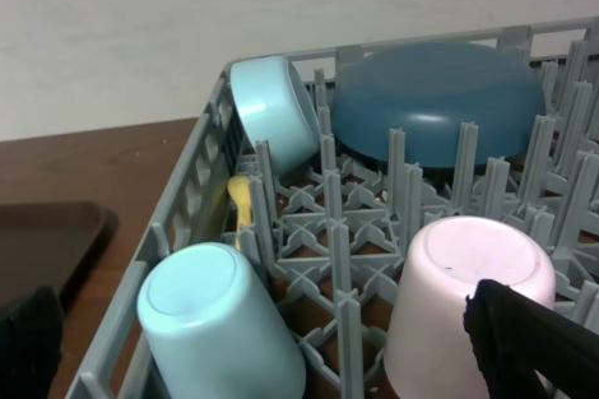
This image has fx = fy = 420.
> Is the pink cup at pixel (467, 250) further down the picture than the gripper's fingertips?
No.
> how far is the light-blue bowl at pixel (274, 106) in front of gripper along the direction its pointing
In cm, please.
Something like 26.9 centimetres.
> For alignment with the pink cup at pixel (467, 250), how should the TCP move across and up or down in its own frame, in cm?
You'd move 9.0 centimetres right and 3.5 centimetres down.
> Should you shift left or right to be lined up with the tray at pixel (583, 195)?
It's right for the tray at pixel (583, 195).
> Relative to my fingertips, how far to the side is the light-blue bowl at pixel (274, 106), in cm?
1.3 centimetres right, more or less.
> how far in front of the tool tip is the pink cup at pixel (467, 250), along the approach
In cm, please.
Something like 7.6 centimetres.
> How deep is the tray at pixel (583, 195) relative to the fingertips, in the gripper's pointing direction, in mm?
About 165 millimetres, forward only.
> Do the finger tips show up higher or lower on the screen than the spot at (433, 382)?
The finger tips are higher in the photo.
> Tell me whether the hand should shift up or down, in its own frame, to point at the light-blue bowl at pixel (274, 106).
It's down in the gripper's frame.
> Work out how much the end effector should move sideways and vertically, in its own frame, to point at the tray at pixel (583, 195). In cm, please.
The gripper should go 21.1 centimetres right and 5.6 centimetres down.
